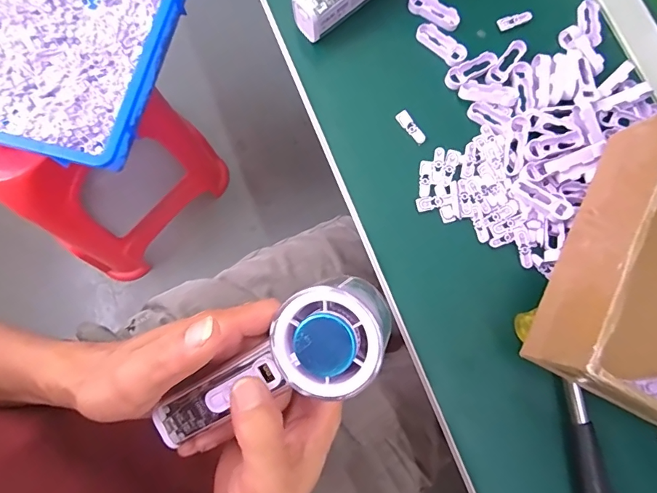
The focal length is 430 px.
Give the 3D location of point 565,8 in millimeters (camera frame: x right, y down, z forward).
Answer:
(226, -226, 412)

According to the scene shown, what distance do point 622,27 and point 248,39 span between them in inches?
41.77

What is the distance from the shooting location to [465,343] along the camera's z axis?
0.385 m

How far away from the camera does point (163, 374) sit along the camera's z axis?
0.211 meters

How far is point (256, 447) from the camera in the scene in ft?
0.737

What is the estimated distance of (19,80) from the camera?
630mm

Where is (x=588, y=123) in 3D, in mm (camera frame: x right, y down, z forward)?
(224, -106, 373)

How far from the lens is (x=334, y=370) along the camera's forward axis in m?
0.221

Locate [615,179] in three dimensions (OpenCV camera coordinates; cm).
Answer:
(20.9, -4.9, 31.6)

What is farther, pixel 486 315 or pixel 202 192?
pixel 202 192

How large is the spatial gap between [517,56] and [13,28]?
703mm

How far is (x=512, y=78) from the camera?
395 millimetres

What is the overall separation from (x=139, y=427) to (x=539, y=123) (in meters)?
0.425

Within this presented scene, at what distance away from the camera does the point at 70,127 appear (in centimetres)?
61.9

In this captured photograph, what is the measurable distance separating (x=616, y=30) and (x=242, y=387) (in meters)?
0.458

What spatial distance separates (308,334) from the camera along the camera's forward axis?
8.71 inches

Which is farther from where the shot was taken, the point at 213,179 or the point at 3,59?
the point at 213,179

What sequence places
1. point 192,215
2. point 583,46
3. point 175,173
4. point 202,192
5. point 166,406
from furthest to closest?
1. point 192,215
2. point 202,192
3. point 175,173
4. point 583,46
5. point 166,406

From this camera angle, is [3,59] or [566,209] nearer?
[566,209]

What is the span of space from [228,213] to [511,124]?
862 millimetres

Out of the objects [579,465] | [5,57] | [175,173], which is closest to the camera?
[579,465]

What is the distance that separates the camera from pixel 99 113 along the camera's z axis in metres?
0.626
